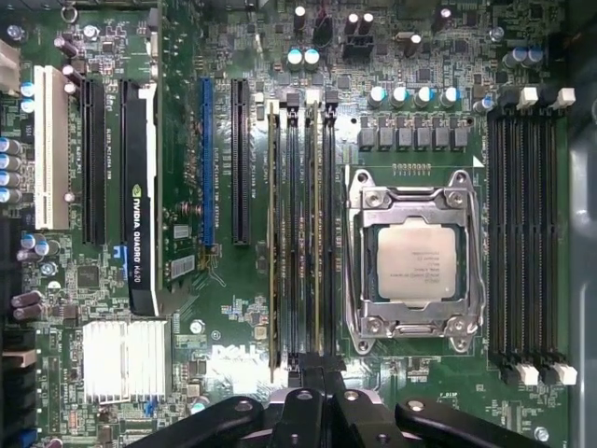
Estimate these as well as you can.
In terms of depth, which comes first from the camera: the silver heatsink at pixel column 127, row 359 or the black graphics card at pixel column 141, row 204?
=> The black graphics card.
Estimate the camera's range to the CPU socket at pixel column 414, row 261.
=> 20.1 centimetres.
narrower than 2 centimetres, the silver heatsink at pixel column 127, row 359? Return a boolean.
=> False
